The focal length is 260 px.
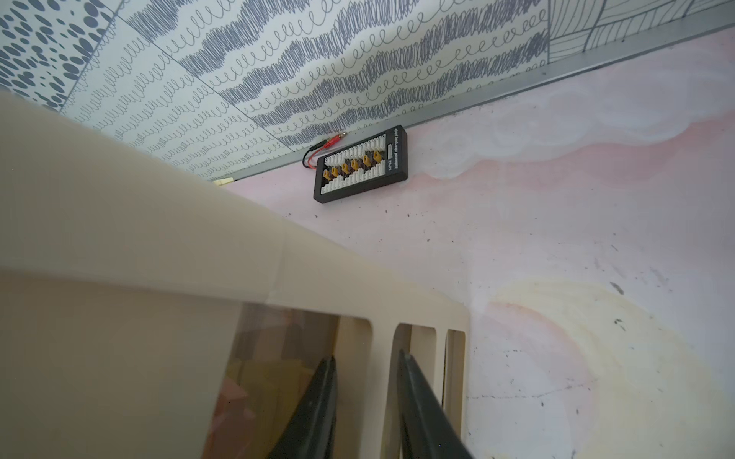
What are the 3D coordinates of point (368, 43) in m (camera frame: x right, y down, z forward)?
(0.005, -0.189, 0.286)

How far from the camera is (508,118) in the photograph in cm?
27.1

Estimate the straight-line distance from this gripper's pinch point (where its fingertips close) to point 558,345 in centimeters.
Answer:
17.9

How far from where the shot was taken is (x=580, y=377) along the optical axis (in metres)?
0.182

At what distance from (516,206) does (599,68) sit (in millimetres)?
147

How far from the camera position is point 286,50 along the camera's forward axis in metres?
0.308

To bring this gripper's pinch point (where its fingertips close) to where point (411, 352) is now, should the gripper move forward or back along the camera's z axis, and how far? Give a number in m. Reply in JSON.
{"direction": "forward", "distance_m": 0.052}

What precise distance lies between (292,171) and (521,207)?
1.181 feet

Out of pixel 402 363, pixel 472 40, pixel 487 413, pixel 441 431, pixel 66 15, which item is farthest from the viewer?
pixel 66 15

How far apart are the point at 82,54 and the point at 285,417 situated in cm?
53.2

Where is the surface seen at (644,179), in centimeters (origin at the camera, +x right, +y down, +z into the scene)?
(21.5, -3.2, 19.6)

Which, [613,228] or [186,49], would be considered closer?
[613,228]

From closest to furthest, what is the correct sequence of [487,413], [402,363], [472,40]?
[402,363], [487,413], [472,40]

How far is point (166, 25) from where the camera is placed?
29.9cm

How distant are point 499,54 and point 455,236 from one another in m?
0.192

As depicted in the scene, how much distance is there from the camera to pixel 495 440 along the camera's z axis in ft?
0.642

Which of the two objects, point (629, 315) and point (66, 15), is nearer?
point (629, 315)

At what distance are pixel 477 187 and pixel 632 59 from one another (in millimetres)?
161

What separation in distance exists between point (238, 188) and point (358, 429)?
554 mm

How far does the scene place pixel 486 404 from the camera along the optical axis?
206 millimetres

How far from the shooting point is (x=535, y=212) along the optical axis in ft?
0.753

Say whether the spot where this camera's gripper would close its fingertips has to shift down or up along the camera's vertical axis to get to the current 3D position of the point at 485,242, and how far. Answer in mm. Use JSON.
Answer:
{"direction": "up", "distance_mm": 35}

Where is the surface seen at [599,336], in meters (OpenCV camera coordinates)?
(0.168, 0.074, 0.183)

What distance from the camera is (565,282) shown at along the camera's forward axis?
203 millimetres

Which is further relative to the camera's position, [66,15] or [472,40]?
[66,15]

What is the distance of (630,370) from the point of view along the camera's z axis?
0.557 ft

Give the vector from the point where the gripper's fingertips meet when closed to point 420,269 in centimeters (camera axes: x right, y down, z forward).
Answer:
(5.9, -0.6, 17.6)
